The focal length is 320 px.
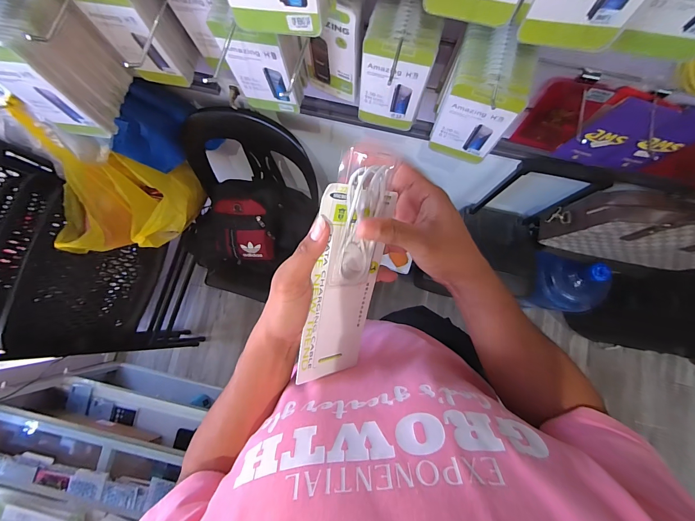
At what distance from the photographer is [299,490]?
0.217 metres

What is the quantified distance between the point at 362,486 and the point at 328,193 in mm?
222

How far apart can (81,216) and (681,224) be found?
129.0 cm

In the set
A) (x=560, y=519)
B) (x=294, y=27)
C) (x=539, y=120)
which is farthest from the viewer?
(x=539, y=120)

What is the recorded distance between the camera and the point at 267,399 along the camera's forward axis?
35.3cm

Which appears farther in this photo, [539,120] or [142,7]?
[539,120]

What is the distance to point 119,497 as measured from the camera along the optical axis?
790 mm

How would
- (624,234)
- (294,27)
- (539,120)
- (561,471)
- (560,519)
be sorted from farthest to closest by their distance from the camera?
1. (624,234)
2. (539,120)
3. (294,27)
4. (561,471)
5. (560,519)

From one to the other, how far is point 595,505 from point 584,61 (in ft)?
1.746

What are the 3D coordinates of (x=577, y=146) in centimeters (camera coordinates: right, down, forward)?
(42.3, -21.0, 58.3)

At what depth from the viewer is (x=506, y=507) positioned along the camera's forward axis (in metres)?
0.196

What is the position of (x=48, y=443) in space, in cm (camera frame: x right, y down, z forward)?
(-97.3, 59.6, 103.3)

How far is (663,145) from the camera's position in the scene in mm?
533

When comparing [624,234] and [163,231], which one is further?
[163,231]

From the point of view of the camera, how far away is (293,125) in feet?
2.726

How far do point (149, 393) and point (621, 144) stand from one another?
5.458 ft

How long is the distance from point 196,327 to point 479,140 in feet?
4.605

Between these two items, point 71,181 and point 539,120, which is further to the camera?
point 71,181

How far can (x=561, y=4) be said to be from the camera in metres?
0.289

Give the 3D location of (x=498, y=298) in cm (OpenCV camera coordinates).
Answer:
(14.9, 3.8, 31.4)

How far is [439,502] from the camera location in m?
0.197

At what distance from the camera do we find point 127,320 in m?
1.074

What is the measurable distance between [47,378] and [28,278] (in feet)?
1.950
